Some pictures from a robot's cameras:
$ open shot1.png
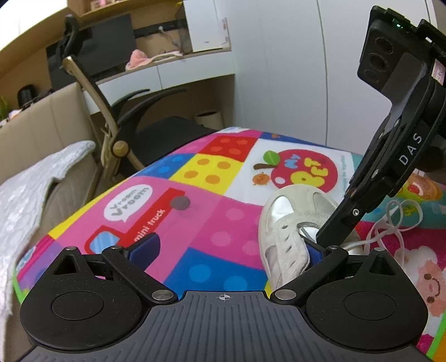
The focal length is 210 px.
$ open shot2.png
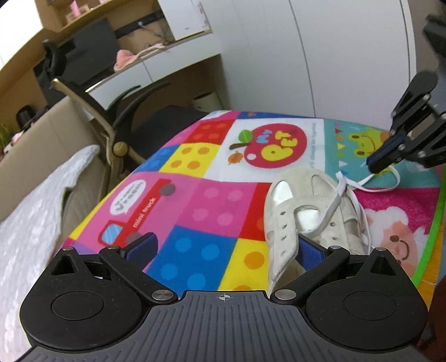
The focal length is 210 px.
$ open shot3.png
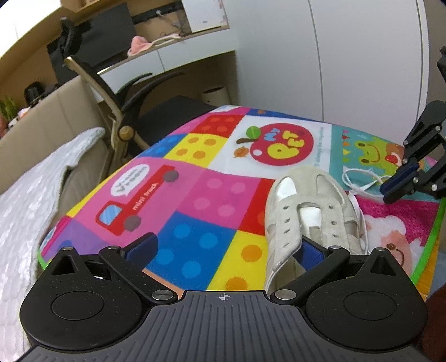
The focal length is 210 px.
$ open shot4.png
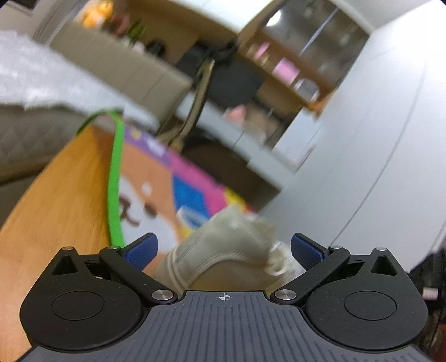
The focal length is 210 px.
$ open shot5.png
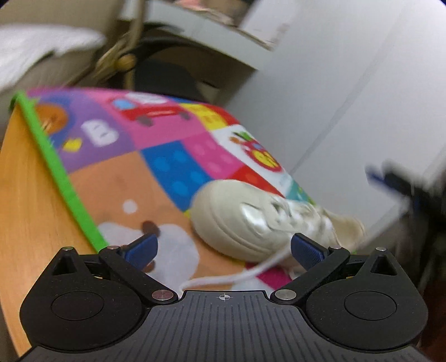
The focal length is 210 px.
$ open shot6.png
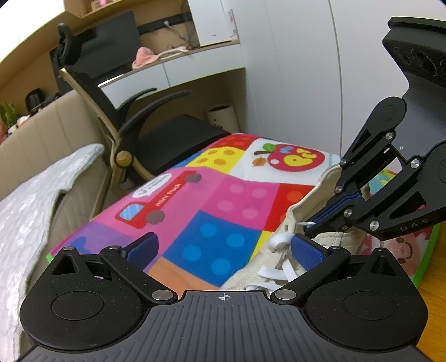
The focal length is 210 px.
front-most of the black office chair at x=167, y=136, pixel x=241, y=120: The black office chair at x=167, y=136
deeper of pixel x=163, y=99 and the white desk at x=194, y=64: The white desk at x=194, y=64
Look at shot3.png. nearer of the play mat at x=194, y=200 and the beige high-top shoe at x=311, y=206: The beige high-top shoe
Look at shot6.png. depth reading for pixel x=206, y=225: 26.9 cm
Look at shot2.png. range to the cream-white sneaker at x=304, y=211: 17.4 cm
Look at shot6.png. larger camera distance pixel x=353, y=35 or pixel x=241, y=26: Pixel x=241, y=26
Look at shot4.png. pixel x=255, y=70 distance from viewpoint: 169.9 cm
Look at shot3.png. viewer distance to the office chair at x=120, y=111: 63.9 cm
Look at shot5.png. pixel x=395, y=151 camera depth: 45.4 cm
